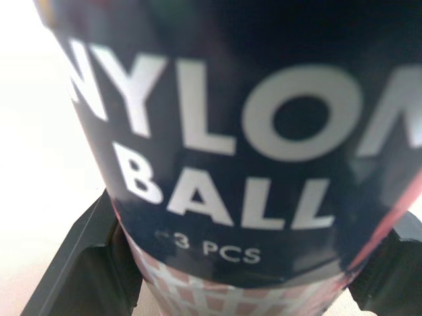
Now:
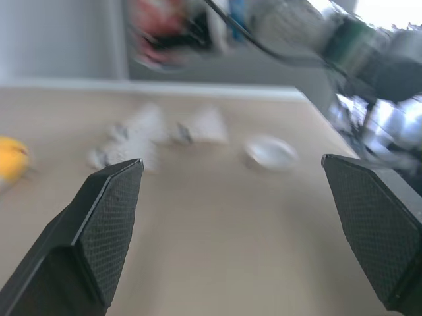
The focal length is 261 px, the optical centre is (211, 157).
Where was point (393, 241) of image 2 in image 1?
on the gripper
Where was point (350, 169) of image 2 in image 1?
on the gripper
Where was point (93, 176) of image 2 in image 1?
on the gripper
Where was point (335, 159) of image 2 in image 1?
on the gripper
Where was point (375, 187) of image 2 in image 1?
on the gripper
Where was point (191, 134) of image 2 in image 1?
out of view
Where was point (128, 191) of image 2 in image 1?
on the gripper
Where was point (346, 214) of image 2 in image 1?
on the gripper
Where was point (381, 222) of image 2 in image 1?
on the gripper
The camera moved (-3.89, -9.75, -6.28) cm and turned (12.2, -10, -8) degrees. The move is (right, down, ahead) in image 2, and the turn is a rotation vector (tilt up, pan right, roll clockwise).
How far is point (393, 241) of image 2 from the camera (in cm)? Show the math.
In image 1: it moves with the camera, so can't triangulate
Estimated depth ≈ 6.3 cm
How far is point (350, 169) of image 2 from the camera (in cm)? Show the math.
In image 1: it moves with the camera, so can't triangulate
Estimated depth ≈ 8.2 cm
